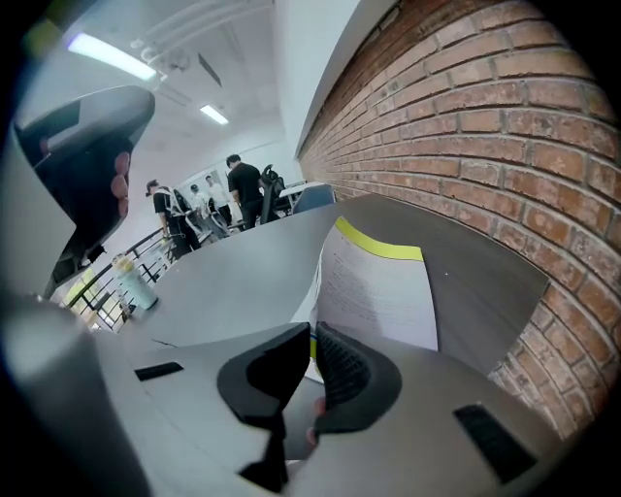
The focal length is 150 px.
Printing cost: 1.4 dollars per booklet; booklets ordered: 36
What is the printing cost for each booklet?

The printing cost is 1.4 dollars per booklet.

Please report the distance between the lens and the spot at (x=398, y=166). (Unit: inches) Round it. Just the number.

20

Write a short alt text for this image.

Gripper holding a printed page with a yellow edge above a table next to a brick wall.

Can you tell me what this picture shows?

A black-tipped gripper holds a printed sheet of paper with a yellow strip along its top over a grey table, beside a brick wall, with several people standing in the background.

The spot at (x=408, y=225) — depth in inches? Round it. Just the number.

15

